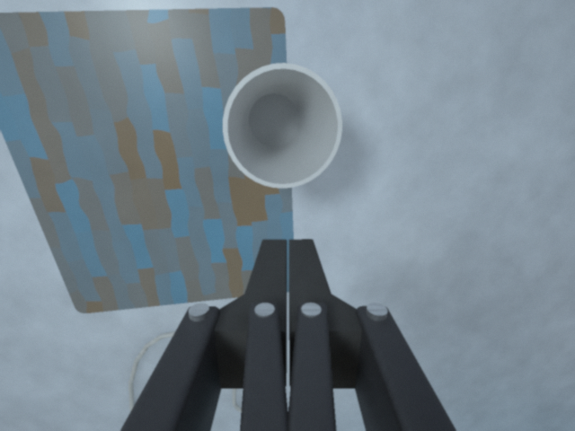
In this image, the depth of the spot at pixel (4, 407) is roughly 36.7 centimeters.
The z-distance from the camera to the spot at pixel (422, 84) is 27.2 centimeters.
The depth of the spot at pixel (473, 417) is 49.0 centimeters.
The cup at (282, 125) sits 26.8 centimeters from the camera.
